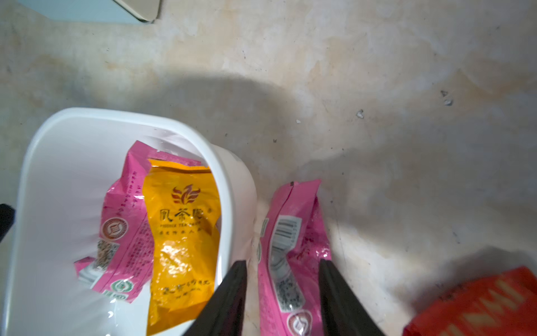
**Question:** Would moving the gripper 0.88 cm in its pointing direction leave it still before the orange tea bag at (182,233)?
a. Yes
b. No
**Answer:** a.

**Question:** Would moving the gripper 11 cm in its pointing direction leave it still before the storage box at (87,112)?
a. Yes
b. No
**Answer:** b.

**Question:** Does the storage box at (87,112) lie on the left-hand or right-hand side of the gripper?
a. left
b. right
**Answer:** a.

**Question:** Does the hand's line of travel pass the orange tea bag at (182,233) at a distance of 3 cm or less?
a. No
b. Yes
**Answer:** a.

